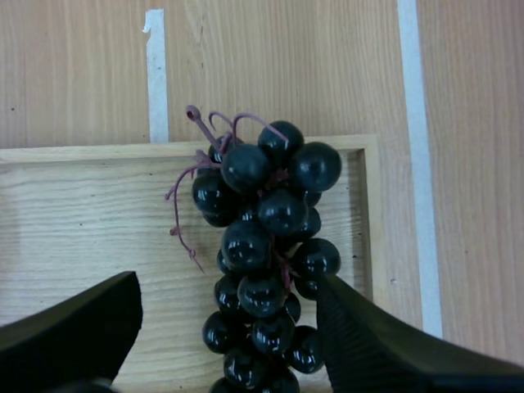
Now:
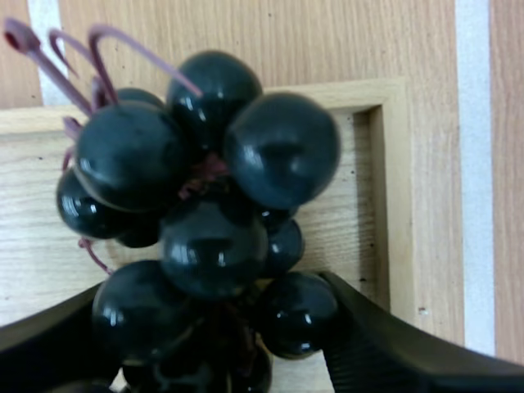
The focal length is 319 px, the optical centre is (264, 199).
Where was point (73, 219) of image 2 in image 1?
[202, 202]
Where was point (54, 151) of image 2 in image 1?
[160, 169]
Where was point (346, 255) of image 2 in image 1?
[344, 240]
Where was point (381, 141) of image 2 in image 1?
[363, 169]
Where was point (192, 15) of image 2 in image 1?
[250, 92]
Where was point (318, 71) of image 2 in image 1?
[325, 128]
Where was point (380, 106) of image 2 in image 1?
[363, 149]
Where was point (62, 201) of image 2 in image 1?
[197, 191]
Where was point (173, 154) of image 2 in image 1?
[270, 166]
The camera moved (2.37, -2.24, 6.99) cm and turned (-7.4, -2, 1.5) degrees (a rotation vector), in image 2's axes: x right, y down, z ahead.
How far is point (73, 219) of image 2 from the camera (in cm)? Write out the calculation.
Match in image 1: (202, 202)
Lens distortion: small
Corrected for the turn = (202, 202) rotated by (7.4, 2, -1.5) degrees = (213, 162)
Disparity in x = 213 - 73 = 140 px
Pixels from centre = 213 - 264 = -51 px
Depth = (focal length * move right - pixels from centre * move ahead) / disparity = (319 * 2.37 - (-51) * 6.99) / 140 = (756.03 - (-356.49)) / 140 = 1112.52 / 140 = 7.9 cm
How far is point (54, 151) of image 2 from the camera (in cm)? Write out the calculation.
Match in image 1: (160, 169)
Lens distortion: small
Corrected for the turn = (160, 169) rotated by (7.4, 2, -1.5) degrees = (169, 130)
Disparity in x = 169 - 54 = 115 px
Pixels from centre = 169 - 264 = -95 px
Depth = (focal length * move right - pixels from centre * move ahead) / disparity = (319 * 2.37 - (-95) * 6.99) / 115 = (756.03 - (-664.05)) / 115 = 1420.08 / 115 = 12.3 cm
